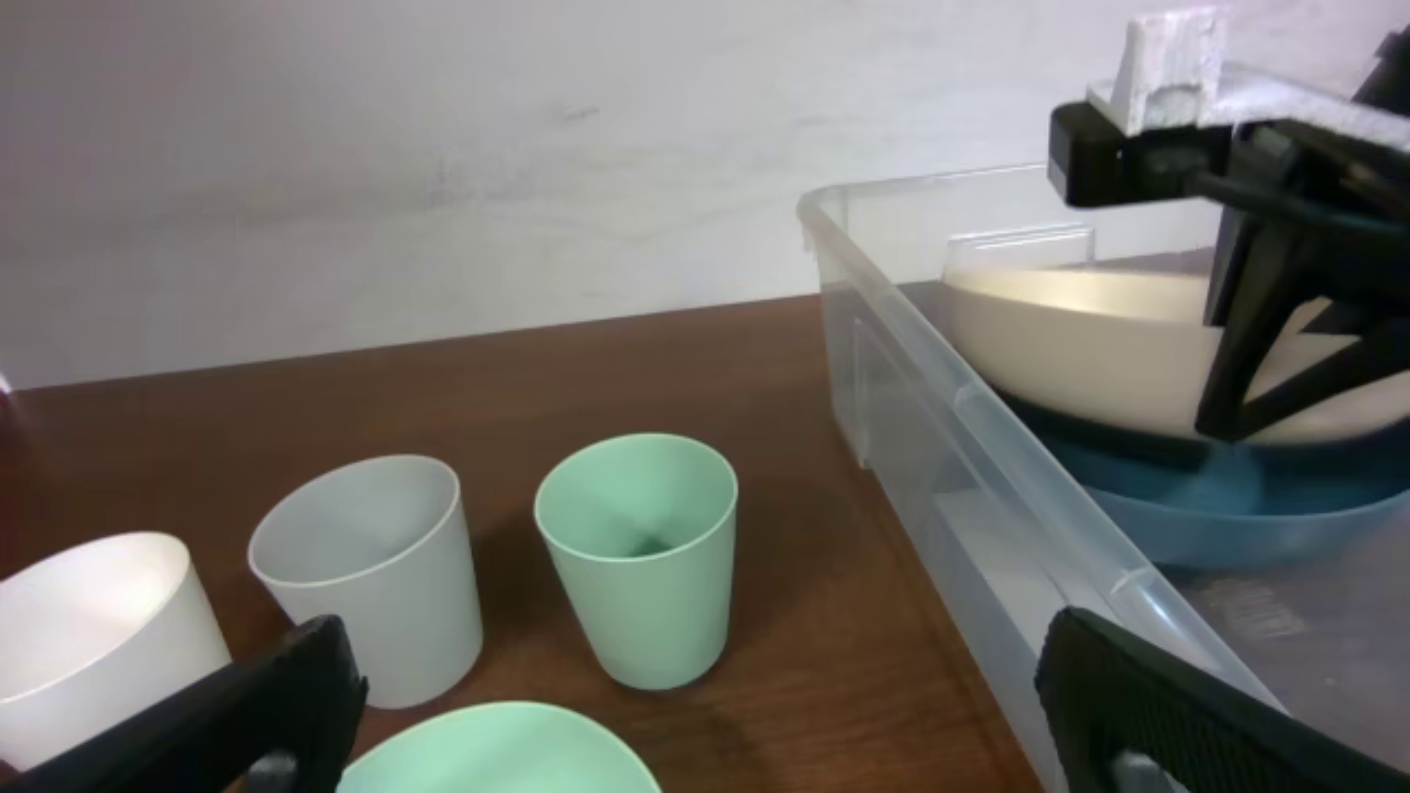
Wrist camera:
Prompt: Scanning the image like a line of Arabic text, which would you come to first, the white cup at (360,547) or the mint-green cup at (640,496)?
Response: The mint-green cup

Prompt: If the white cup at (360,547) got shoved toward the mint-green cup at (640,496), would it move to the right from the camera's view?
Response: Yes

